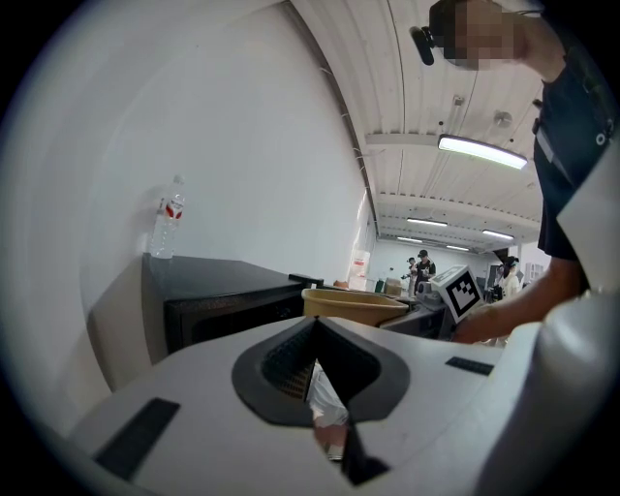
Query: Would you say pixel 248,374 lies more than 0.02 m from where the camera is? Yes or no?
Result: yes
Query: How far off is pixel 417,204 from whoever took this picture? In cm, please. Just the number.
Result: 323.4
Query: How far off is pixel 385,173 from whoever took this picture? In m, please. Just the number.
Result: 2.590
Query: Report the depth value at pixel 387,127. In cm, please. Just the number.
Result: 151.2
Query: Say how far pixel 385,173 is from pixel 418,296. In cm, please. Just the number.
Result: 309.6
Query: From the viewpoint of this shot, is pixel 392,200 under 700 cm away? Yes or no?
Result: yes
